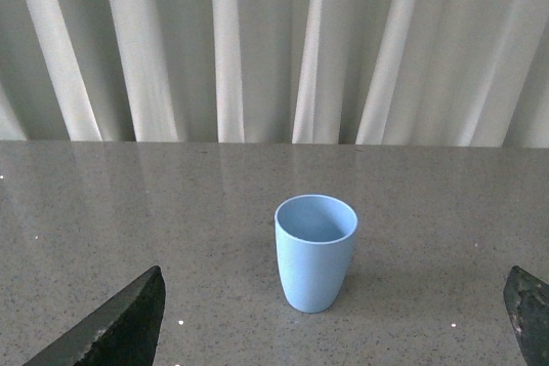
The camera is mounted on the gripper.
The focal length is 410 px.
The estimated width of the blue cup is 2.8 inches.
The maximum extent of the blue cup is roughly 4.6 inches.
From the look of it, the blue cup is 14.0 inches from the camera.
